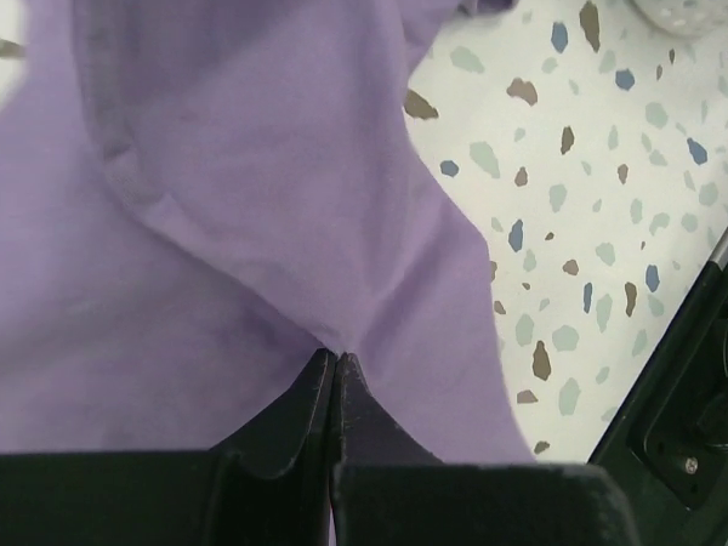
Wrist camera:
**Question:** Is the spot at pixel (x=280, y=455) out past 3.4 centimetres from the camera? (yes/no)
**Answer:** yes

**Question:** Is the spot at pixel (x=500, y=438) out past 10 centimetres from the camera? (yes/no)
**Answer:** yes

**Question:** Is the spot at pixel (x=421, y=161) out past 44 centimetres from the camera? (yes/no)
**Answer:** no

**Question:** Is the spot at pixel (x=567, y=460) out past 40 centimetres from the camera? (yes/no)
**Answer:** no

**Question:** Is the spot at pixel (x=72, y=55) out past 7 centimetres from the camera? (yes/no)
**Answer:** yes

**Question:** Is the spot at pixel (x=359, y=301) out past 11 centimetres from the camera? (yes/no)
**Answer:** yes

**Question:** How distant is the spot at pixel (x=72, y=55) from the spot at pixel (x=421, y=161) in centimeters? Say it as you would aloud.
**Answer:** thirteen centimetres

